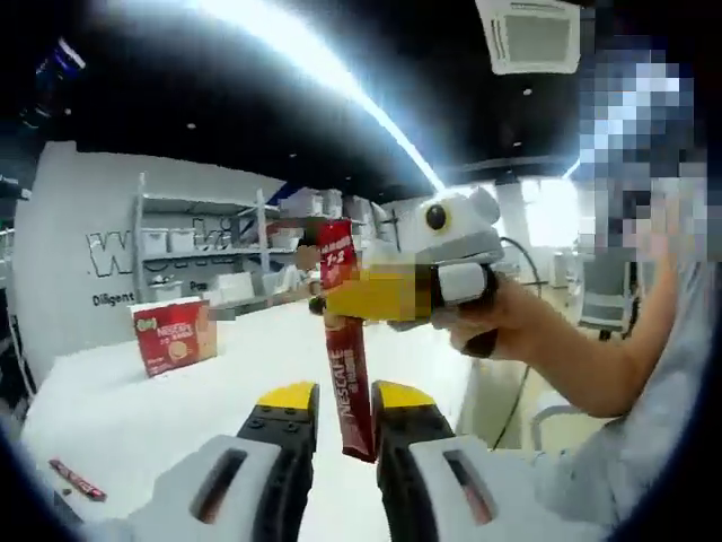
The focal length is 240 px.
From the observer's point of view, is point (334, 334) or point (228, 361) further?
point (228, 361)

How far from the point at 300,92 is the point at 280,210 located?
5.328ft

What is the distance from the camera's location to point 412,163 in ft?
12.208

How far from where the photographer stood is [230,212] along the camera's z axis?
2.738 metres

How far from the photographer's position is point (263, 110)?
1.914 metres

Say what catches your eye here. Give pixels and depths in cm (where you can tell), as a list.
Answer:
- red coffee box [173,337]: 47.5 cm
- red coffee pouch [345,361]: 11.3 cm
- small red sachet [77,480]
- white counter [169,395]: 33.3 cm

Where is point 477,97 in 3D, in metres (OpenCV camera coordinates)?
(1.395, -1.981, 1.845)

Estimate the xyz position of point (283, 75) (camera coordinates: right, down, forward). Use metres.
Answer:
(-0.615, -1.757, 1.485)

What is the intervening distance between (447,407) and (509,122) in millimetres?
3574

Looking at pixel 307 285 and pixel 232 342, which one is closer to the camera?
pixel 232 342

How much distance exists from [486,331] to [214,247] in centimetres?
310.1

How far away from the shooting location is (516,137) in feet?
8.390

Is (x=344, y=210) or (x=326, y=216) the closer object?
(x=326, y=216)

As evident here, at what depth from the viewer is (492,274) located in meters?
0.158

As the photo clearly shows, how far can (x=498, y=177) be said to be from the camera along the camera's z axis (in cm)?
406.3

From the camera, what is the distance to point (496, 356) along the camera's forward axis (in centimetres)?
18.1

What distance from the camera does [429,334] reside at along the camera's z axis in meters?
0.637

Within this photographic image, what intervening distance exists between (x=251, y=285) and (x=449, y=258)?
107.15 inches
